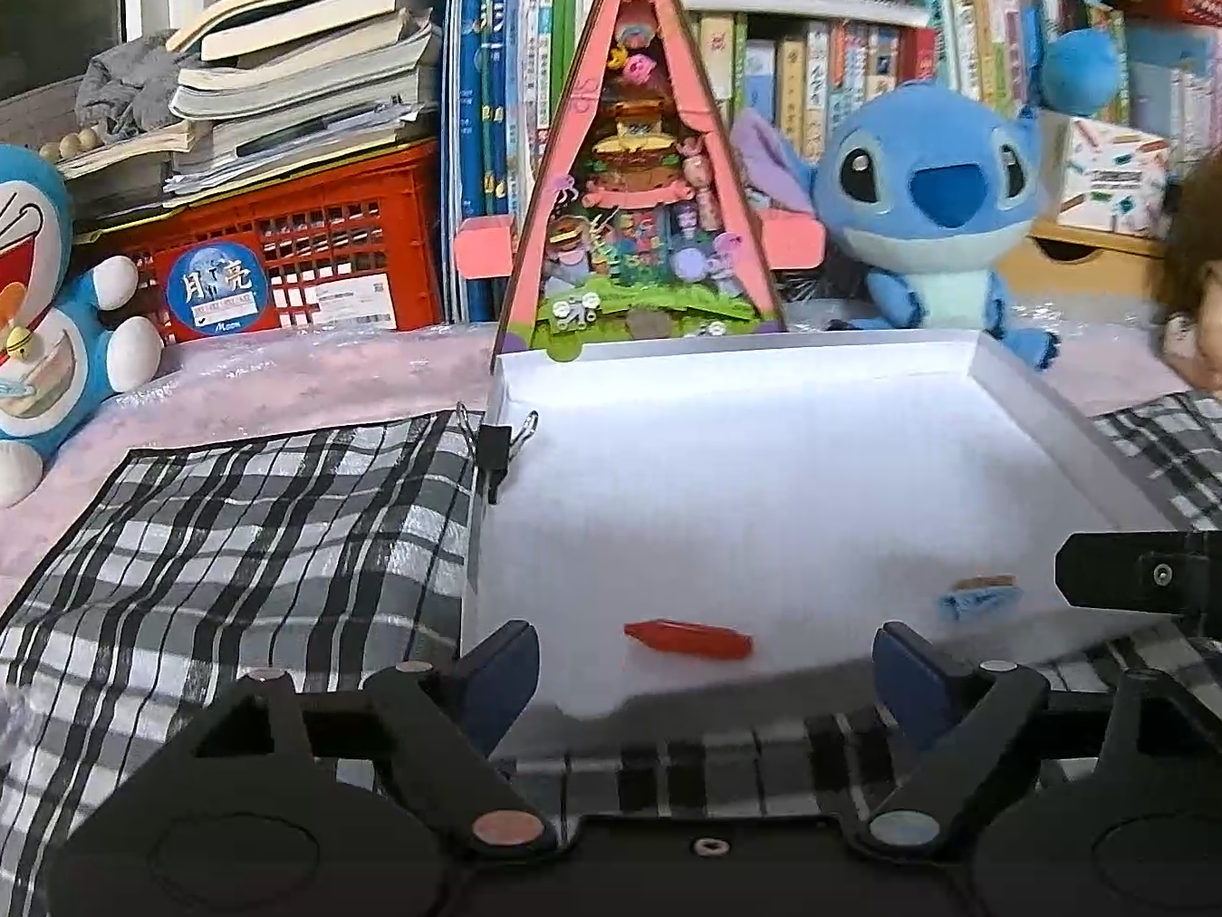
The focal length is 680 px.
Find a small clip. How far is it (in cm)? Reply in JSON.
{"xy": [688, 639], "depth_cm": 23.5}
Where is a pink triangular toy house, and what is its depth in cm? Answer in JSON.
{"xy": [639, 197], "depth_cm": 36.3}
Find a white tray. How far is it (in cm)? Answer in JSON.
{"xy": [761, 370], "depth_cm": 38.6}
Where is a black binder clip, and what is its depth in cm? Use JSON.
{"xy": [495, 451], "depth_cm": 28.3}
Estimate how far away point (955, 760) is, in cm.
7.1
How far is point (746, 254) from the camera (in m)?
0.375
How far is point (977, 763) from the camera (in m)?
0.069
